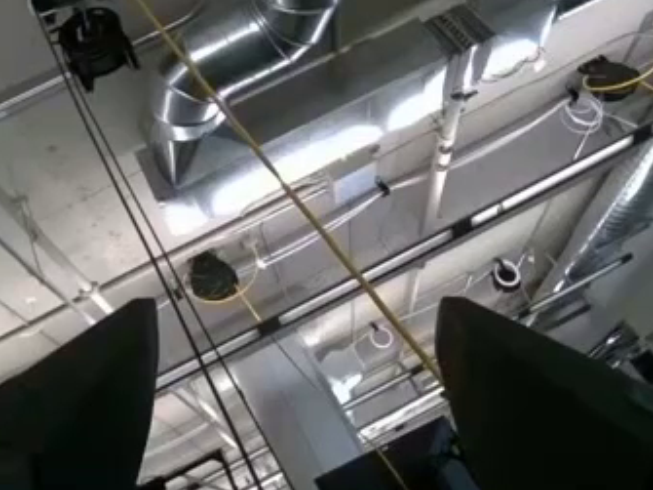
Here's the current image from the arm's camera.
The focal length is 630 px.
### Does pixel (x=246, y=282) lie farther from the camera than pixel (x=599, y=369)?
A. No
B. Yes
B.

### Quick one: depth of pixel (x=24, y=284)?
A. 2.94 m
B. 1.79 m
A.

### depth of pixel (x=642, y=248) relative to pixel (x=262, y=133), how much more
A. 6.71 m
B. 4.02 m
B.

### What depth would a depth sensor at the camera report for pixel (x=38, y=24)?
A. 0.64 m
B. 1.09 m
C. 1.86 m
C.

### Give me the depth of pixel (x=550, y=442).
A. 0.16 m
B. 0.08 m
B.

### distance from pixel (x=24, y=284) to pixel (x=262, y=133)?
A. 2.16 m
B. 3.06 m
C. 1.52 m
C.

